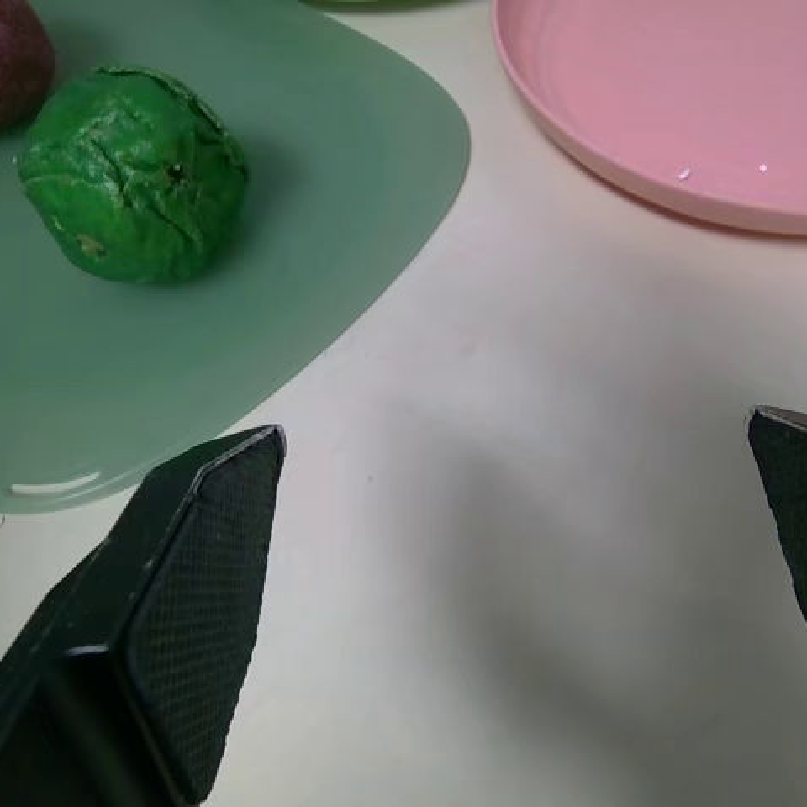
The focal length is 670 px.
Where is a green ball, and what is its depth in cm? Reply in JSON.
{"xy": [131, 168], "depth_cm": 16.2}
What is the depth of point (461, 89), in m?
0.242
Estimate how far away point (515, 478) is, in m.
0.168
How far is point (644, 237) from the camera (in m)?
0.203
